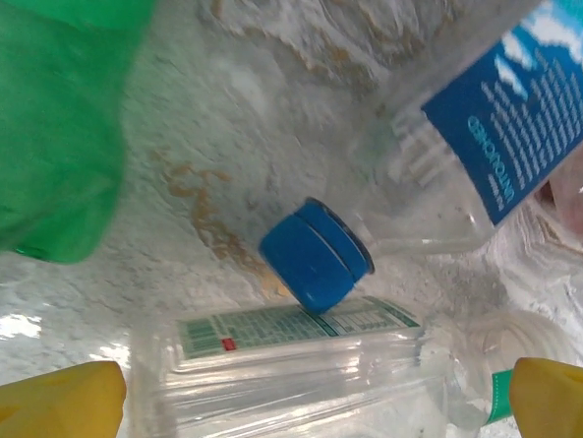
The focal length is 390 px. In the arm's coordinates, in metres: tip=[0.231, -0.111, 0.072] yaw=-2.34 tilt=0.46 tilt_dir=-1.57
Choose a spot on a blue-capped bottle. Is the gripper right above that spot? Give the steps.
Blue-capped bottle: at (315, 254)
Where the gripper would land: (304, 367)
Error right in the image ~ 0.007 m
Error up in the image ~ 0.027 m
Image right, in the arm's axes = (cos(yaw), sin(yaw)) = (cos(-2.34), sin(-2.34)) = (-0.696, -0.718)
Image up, in the arm's axes = (-sin(yaw), cos(yaw)) = (0.718, -0.696)
Move = error right * image right + error up * image up = 0.007 * (-0.696, -0.718) + 0.027 * (0.718, -0.696) = (0.015, -0.024) m
Goal = tip + move = (0.231, -0.111) + (0.015, -0.024) = (0.246, -0.135) m
Length of the move = sqrt(0.015**2 + (-0.024)**2) = 0.028 m
Lined up (within 0.02 m)? 0.028 >= 0.02, so no
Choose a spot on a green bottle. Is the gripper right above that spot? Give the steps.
Green bottle: at (59, 118)
Where the gripper would land: (304, 367)
Error right in the image ~ -0.062 m
Error up in the image ~ 0.067 m
Image right, in the arm's axes = (cos(yaw), sin(yaw)) = (cos(-2.34), sin(-2.34)) = (-0.696, -0.718)
Image up, in the arm's axes = (-sin(yaw), cos(yaw)) = (0.718, -0.696)
Move = error right * image right + error up * image up = -0.062 * (-0.696, -0.718) + 0.067 * (0.718, -0.696) = (0.091, -0.002) m
Goal = tip + move = (0.231, -0.111) + (0.091, -0.002) = (0.322, -0.113) m
Length of the move = sqrt(0.091**2 + (-0.002)**2) = 0.091 m
Lined up (within 0.02 m)? 0.091 >= 0.02, so no
